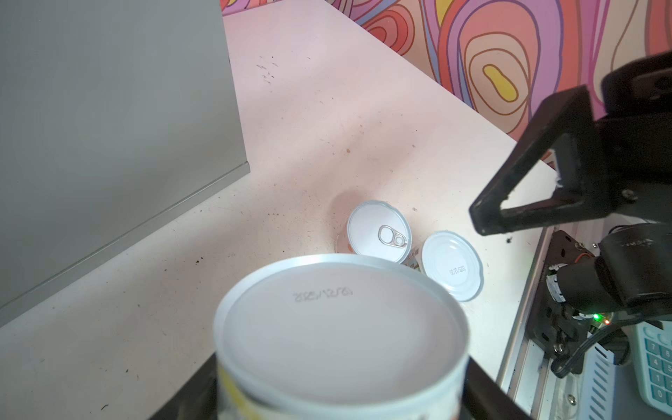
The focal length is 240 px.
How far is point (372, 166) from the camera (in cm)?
38.1
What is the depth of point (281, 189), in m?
0.33
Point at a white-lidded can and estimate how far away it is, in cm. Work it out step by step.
Location: (374, 233)
Opposite edges: (345, 224), (411, 235)
Size in the image = √((411 − 345)² + (235 − 224)²) = 67 px
Real size ≈ 7.7 cm
Depth = focal length × real size / size in the image = 240 × 7.7 / 67 = 27.6 cm
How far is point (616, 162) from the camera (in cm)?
12.6
